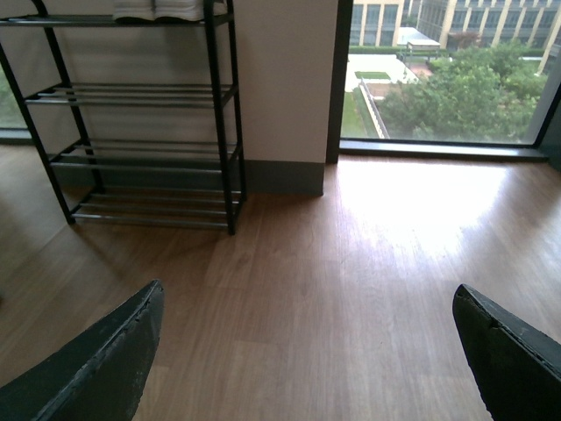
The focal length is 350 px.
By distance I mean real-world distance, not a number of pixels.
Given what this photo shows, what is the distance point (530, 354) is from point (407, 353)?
0.668 metres

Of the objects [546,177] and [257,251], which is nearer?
[257,251]

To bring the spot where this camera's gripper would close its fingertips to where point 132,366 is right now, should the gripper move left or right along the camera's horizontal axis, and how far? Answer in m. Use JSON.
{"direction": "left", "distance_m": 0.043}

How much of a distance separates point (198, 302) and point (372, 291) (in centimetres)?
39.5

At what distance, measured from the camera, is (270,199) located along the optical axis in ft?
3.748

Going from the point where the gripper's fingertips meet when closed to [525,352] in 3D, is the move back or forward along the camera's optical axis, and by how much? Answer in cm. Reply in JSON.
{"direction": "back", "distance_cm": 2.7}

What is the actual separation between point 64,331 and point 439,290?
2.680 ft

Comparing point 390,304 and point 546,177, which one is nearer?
point 390,304

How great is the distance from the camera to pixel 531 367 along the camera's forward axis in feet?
0.236

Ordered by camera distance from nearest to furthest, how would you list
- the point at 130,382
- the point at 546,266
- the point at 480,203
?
the point at 130,382 < the point at 546,266 < the point at 480,203

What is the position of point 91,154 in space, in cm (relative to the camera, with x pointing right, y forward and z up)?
(-63.1, 115.7, 20.0)

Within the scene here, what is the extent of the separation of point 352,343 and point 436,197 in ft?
2.200

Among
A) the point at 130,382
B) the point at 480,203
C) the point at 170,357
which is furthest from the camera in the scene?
the point at 480,203

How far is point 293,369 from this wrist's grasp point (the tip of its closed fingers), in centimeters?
60.0

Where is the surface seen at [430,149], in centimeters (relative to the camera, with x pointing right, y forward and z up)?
(59.8, 138.5, 26.0)

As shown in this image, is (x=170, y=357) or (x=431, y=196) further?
(x=431, y=196)

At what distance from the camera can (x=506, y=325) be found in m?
0.080

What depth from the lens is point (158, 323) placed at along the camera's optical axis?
94 millimetres

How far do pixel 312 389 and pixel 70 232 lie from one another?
0.804m

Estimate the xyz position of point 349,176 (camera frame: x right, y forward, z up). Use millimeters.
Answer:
(250, 1276, 139)

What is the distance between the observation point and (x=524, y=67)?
124.5 cm

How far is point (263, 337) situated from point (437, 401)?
0.329 m

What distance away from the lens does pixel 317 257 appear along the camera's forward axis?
90.1 cm

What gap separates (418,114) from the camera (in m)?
1.354

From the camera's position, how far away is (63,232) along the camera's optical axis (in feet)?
3.259

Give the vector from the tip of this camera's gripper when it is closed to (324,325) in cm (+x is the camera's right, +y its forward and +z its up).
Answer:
(8.3, 62.0, -20.7)

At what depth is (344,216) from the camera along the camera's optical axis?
1.063 m
